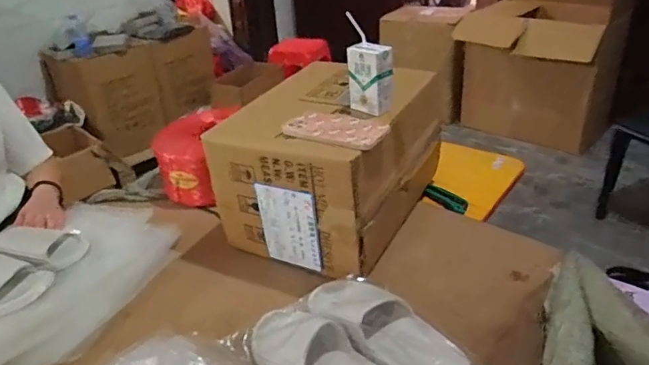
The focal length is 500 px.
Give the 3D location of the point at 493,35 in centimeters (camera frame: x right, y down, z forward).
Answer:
(70.8, -61.7, 208.7)

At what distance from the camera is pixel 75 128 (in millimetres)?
2012

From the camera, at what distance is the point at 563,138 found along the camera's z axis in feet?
6.707

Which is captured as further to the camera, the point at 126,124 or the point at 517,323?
the point at 126,124

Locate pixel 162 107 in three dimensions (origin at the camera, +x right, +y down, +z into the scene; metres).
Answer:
(-0.774, -0.358, 2.387)

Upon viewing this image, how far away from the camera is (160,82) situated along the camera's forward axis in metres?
2.359

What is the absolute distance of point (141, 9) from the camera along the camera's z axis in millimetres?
2523

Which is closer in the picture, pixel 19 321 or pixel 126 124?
pixel 19 321

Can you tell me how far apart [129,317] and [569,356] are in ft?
2.034

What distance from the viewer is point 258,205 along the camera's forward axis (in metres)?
0.825

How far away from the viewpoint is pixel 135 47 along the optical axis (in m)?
2.242

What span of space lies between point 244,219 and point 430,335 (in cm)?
36.4

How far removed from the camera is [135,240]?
89.2 centimetres

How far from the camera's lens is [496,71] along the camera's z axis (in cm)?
214.5

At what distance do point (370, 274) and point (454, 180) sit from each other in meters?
0.372

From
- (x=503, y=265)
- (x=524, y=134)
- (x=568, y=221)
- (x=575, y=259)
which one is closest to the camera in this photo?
(x=575, y=259)

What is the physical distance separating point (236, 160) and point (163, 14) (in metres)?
1.955

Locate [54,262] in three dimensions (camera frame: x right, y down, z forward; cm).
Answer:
(-46.2, 13.7, 85.7)

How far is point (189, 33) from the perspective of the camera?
243.4 cm

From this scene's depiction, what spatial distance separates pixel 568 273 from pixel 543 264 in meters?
0.136

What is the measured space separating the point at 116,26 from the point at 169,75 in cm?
42.6

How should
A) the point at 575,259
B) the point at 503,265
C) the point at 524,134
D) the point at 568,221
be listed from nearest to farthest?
1. the point at 575,259
2. the point at 503,265
3. the point at 568,221
4. the point at 524,134
